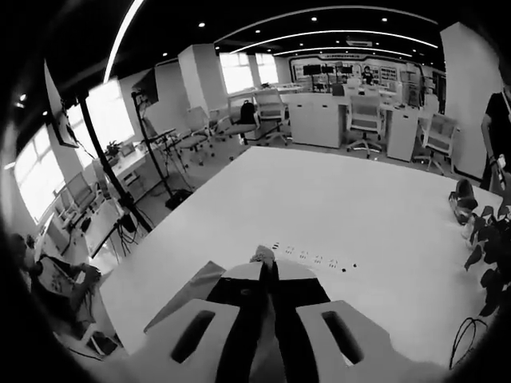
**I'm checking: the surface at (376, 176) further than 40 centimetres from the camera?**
Yes

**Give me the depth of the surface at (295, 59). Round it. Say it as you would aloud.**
Five hundred fifty-two centimetres

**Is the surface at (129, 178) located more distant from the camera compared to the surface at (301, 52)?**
No

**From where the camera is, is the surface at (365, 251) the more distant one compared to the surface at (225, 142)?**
No

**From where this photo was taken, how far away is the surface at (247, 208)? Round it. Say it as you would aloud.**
Sixty-one centimetres

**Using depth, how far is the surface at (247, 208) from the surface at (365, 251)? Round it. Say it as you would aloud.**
Forty-two centimetres

